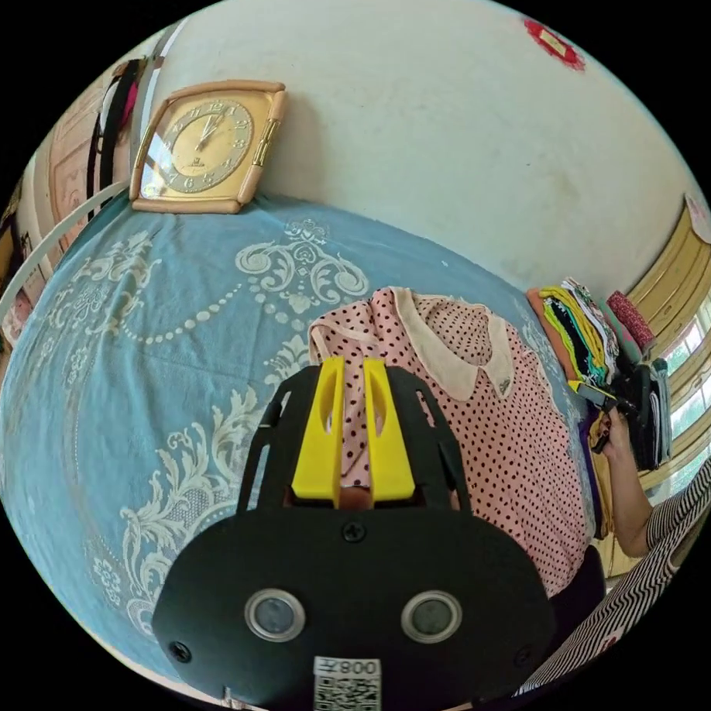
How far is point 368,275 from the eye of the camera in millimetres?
450

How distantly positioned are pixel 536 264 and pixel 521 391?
0.789 metres

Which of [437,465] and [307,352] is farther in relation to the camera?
[307,352]

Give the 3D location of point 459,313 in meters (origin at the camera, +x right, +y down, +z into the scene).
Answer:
(0.251, -0.104, 0.489)

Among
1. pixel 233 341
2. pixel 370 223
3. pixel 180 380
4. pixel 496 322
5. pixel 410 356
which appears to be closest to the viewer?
pixel 180 380

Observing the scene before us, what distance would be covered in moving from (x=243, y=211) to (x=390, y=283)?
42.8 cm

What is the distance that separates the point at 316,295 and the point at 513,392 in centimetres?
46.4

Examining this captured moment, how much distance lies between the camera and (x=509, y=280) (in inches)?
34.18

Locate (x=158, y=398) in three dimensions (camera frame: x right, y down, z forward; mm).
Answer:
(-236, 48, 192)

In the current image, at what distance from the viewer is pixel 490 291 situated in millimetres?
672

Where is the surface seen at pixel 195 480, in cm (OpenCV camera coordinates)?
(-16.8, 12.8, 16.6)

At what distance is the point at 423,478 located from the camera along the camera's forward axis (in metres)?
0.063

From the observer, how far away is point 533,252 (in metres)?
0.728

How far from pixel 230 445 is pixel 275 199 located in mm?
665

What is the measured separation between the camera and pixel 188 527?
135mm

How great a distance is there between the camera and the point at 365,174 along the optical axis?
0.536 m

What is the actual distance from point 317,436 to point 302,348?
236mm

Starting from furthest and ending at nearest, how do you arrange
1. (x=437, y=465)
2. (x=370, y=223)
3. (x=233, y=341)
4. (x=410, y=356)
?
(x=370, y=223)
(x=410, y=356)
(x=233, y=341)
(x=437, y=465)

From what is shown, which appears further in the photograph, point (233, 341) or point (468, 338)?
point (468, 338)

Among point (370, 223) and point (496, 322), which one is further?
point (370, 223)

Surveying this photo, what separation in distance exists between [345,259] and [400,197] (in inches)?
14.66

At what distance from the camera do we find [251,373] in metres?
0.255

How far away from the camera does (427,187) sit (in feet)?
1.862
